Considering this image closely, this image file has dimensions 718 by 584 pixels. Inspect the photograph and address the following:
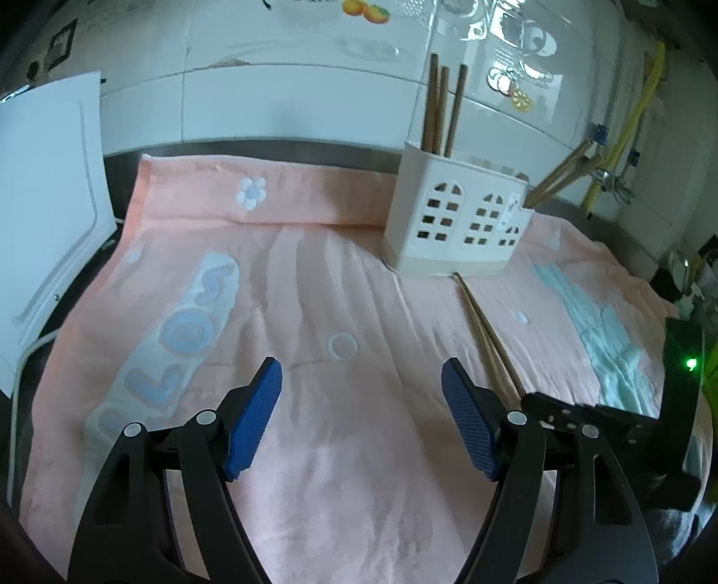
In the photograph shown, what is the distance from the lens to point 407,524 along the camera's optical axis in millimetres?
123

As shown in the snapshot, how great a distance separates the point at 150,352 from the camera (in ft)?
0.586

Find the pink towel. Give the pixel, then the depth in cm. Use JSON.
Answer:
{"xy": [313, 292], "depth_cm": 26.9}

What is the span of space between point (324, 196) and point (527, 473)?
0.355 metres

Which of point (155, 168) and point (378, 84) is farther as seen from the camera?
point (378, 84)

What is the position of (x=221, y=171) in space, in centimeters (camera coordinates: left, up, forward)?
(18.2, 15.4, 30.1)

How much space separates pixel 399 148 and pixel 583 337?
37.8cm

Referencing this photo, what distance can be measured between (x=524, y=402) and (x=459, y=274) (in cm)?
18.8

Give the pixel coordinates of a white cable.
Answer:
[21, 364]

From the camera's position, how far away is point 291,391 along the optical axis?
185mm

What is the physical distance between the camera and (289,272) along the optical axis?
28.6 centimetres

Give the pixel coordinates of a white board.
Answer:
(49, 234)

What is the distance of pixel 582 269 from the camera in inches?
17.63

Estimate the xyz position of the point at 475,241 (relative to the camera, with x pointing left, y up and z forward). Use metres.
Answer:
(-0.137, 0.061, 0.312)

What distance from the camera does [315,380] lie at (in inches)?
7.73

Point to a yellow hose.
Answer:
(628,130)

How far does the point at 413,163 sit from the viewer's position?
25.5cm

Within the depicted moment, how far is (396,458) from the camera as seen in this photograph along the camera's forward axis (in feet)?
0.522

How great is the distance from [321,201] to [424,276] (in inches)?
6.53

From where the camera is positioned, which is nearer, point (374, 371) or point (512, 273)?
point (374, 371)

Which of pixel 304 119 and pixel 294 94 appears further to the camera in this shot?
pixel 304 119

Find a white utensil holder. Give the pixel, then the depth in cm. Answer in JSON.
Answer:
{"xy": [453, 220], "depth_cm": 28.6}
